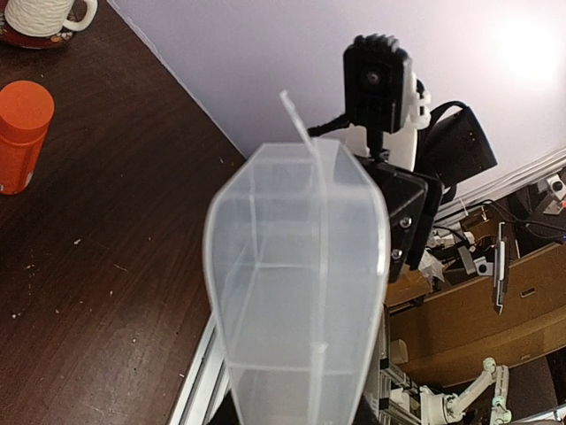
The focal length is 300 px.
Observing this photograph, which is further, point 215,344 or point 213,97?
point 213,97

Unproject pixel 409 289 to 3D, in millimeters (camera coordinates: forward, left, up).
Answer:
(806, -343, -199)

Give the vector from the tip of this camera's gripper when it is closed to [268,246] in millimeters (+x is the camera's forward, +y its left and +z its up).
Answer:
(-37, 5, 48)

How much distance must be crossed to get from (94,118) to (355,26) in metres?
0.451

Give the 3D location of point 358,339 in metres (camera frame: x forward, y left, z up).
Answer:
(0.060, -0.015, -0.026)

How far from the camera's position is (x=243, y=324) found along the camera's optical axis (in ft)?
0.198

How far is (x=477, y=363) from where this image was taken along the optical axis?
210.9 centimetres

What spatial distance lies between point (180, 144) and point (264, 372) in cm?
44.5

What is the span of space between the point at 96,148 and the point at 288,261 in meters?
0.366

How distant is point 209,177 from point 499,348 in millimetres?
2662

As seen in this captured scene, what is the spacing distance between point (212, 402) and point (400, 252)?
0.132 m

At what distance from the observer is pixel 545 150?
19.30 inches

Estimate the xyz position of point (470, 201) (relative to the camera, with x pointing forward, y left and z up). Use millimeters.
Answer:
(593, -409, 45)

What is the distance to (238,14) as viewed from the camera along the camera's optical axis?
1.522 ft

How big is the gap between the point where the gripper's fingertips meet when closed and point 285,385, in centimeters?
3.0

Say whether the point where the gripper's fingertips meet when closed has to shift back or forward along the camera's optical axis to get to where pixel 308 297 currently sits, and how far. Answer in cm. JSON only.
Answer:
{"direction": "back", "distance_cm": 3.5}

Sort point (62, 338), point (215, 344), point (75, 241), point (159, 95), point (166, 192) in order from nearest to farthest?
point (62, 338)
point (75, 241)
point (215, 344)
point (166, 192)
point (159, 95)

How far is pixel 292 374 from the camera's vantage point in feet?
0.211

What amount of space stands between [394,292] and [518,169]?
0.482 meters

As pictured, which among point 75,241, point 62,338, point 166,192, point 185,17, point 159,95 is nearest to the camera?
point 62,338

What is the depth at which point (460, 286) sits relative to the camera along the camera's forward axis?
8.291 feet

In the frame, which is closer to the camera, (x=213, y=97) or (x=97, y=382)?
(x=97, y=382)

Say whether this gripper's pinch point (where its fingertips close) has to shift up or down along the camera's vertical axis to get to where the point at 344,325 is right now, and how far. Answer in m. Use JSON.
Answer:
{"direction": "up", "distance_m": 0.031}

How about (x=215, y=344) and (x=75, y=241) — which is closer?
(x=75, y=241)

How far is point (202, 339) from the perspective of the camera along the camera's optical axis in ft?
1.097

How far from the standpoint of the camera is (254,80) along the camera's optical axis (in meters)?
0.540

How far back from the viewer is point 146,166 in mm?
371
